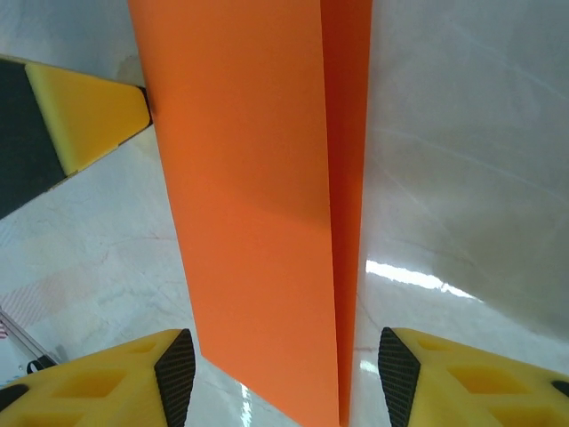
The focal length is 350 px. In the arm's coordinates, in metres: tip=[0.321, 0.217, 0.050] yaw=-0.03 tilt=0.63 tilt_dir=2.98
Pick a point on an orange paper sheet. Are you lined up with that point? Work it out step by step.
Orange paper sheet: at (258, 98)
Where the gripper would land if lowered straight down: (341, 289)
Offset right in the picture ≈ -0.029 m
Offset up in the picture ≈ 0.061 m
Picture right, in the arm's axes = (cos(yaw), sin(yaw)) = (cos(-0.03), sin(-0.03)) = (1.000, -0.030)
Picture up, in the arm's axes = (-sin(yaw), cos(yaw)) = (0.030, 1.000)
Move = offset right × picture right + offset up × picture up = -0.029 × (1.000, -0.030) + 0.061 × (0.030, 1.000) = (-0.027, 0.062) m
Goal = tip + move = (0.321, 0.217) + (-0.027, 0.062) = (0.294, 0.279) m
Distance to move = √((-0.027)² + 0.062²) = 0.068 m
Lined up (within 0.02 m)? 0.068 ≥ 0.02, so no
